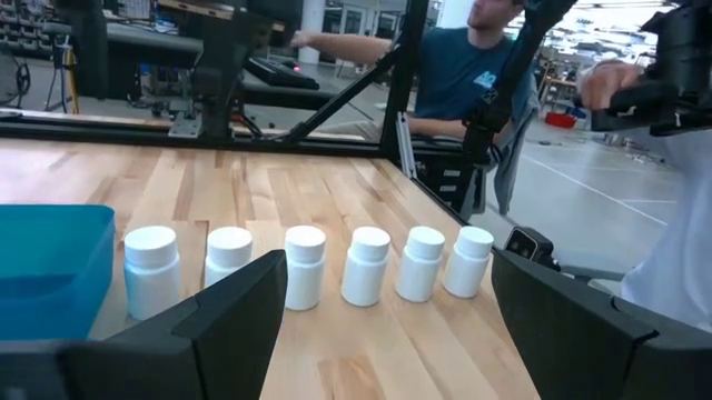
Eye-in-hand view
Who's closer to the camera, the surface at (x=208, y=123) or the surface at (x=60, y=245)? The surface at (x=60, y=245).
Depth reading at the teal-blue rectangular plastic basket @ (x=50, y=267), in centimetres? 32.3 cm.
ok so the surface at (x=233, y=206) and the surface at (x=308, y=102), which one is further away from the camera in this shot The surface at (x=308, y=102).
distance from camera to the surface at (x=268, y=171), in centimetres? 63.5 cm.
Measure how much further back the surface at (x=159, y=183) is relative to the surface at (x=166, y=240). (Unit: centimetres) 24.3 cm.
